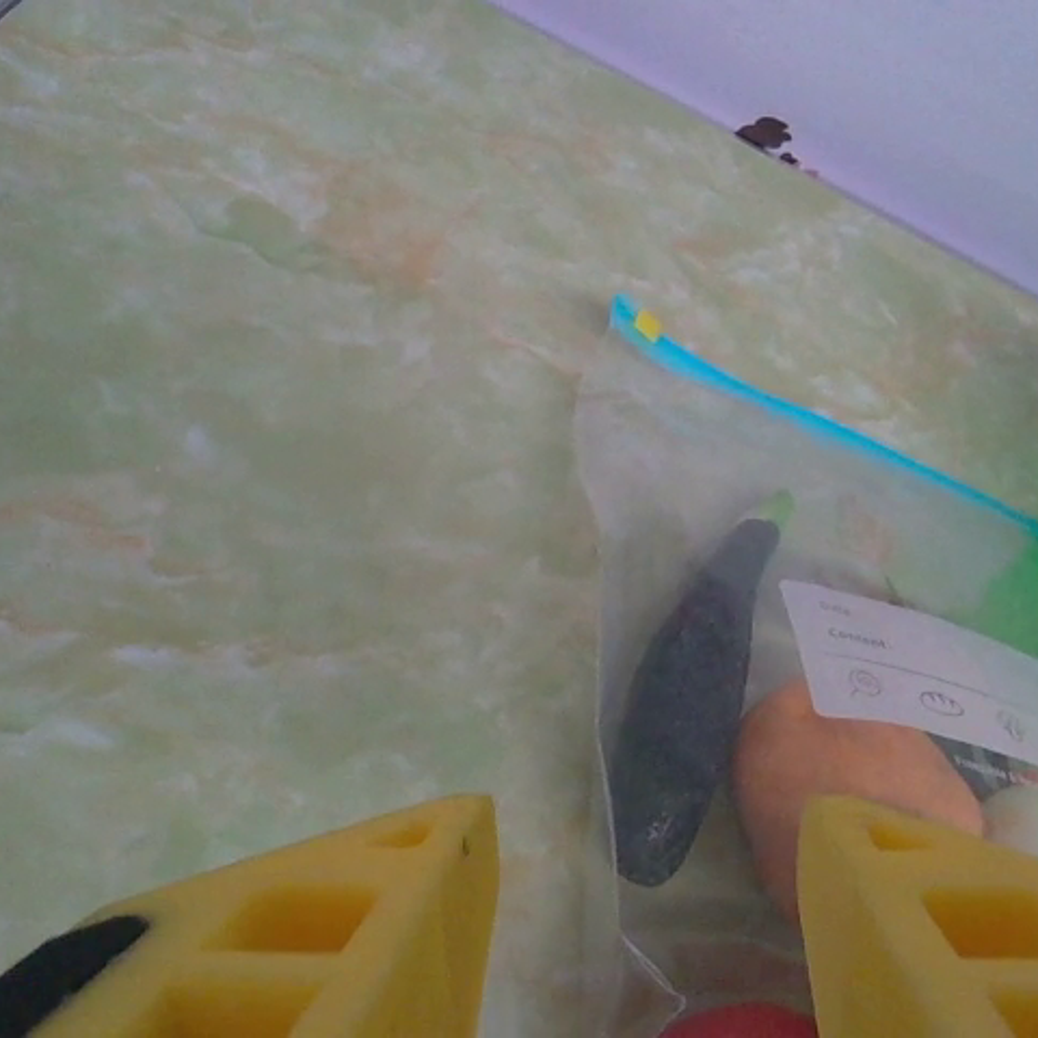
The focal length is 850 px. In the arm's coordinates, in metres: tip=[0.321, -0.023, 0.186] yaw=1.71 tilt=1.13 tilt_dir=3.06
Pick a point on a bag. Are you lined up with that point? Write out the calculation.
Bag: pixel (669, 487)
Where the gripper would land if it went straight down: (378, 941)
Offset right in the image ≈ 0.085 m
Offset up in the image ≈ 0.173 m
Image right, in the arm's axes = (cos(yaw), sin(yaw)) = (cos(1.71), sin(1.71)) = (-0.139, 0.990)
Image up, in the arm's axes = (-sin(yaw), cos(yaw)) = (-0.990, -0.139)
Move = offset right × image right + offset up × image up = 0.085 × (-0.139, 0.990) + 0.173 × (-0.990, -0.139) = (-0.183, 0.060) m
Goal = tip + move = (0.321, -0.023) + (-0.183, 0.060) = (0.138, 0.037) m
Length of the move = √((-0.183)² + 0.060²) = 0.193 m
Lined up (within 0.02 m)? 0.193 ≥ 0.02, so no
